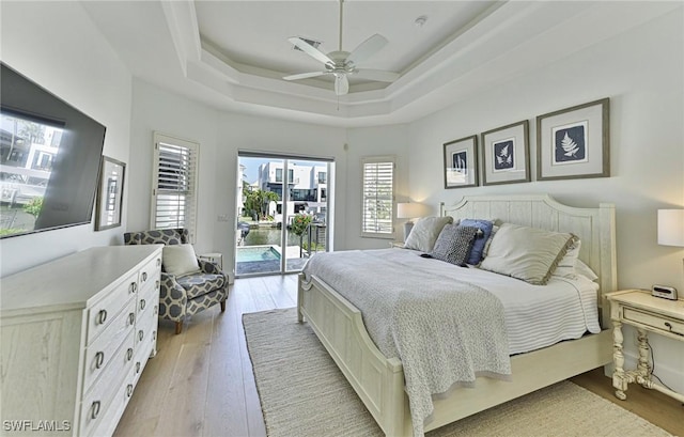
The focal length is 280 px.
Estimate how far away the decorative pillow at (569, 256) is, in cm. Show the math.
Endpoints: (578, 238), (559, 276)
Real size: about 35.8 cm
Size in the image = sqrt((578 - 559)^2 + (276 - 238)^2) = 42 px
Depth = focal length * real size / size in the image = 280 * 35.8 / 42 = 238.7 cm
